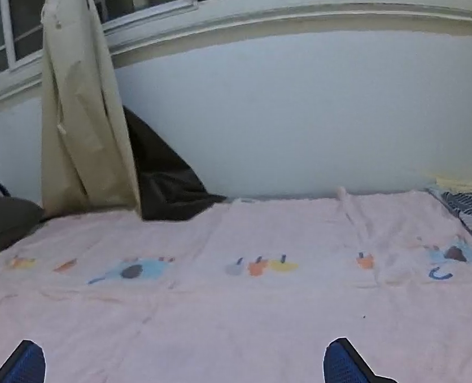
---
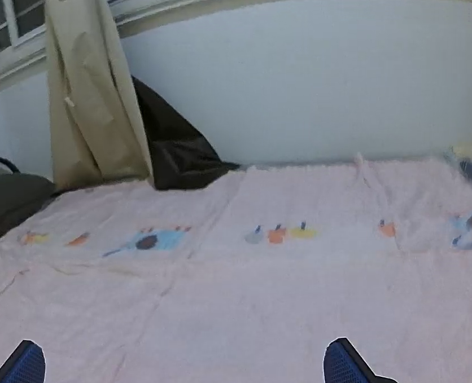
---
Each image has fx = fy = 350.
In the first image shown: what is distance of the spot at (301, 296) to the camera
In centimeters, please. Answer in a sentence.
In camera coordinates, the spot at (301, 296) has a depth of 46.1 centimetres.
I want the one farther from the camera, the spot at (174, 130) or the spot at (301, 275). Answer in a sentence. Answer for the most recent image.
Checking the spot at (174, 130) against the spot at (301, 275), the farther from the camera turns out to be the spot at (174, 130).
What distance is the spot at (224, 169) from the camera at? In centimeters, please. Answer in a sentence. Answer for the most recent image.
The estimated depth of the spot at (224, 169) from the camera is 98.2 centimetres.
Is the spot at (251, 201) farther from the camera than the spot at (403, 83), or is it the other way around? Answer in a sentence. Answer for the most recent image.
Between the spot at (403, 83) and the spot at (251, 201), the one that lies farther from the camera is the spot at (403, 83).
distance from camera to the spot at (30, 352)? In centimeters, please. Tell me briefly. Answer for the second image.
The scene depth at the spot at (30, 352) is 8.1 centimetres.
